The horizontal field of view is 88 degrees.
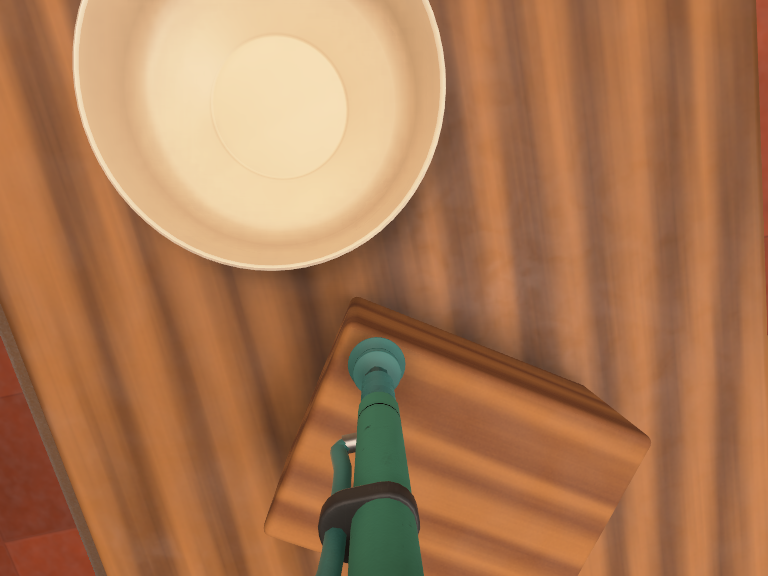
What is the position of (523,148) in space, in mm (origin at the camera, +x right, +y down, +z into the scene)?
(110, -110, 313)

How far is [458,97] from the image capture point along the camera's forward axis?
0.305 metres

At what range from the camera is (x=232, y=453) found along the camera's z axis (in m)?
0.350

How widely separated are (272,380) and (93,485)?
18.7 cm

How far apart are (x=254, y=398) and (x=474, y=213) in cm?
24.2

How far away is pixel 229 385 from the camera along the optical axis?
33.9 cm

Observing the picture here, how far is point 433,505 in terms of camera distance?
26.4 centimetres

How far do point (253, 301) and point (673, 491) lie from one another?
421mm

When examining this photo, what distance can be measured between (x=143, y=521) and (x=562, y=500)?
1.166 ft

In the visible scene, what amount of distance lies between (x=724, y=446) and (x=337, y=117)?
0.448m

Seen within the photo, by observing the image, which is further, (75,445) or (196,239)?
(75,445)

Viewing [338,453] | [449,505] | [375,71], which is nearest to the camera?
[338,453]

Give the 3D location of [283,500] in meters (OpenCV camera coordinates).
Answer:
(-0.066, 0.139, 0.260)

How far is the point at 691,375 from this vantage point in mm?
352

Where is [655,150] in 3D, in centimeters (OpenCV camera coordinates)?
(21.7, -11.0, 31.7)

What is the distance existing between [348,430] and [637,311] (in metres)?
0.265

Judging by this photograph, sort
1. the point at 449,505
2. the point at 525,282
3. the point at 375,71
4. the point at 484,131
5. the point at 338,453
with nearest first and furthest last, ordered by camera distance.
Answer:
1. the point at 338,453
2. the point at 449,505
3. the point at 375,71
4. the point at 484,131
5. the point at 525,282

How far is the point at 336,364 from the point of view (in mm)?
245

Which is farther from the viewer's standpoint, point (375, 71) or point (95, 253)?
point (95, 253)

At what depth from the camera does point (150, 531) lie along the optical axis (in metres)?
0.360

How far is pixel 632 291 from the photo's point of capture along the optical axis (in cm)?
33.7

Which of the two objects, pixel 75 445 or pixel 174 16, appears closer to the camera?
pixel 174 16

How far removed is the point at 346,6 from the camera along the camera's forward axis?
276 millimetres
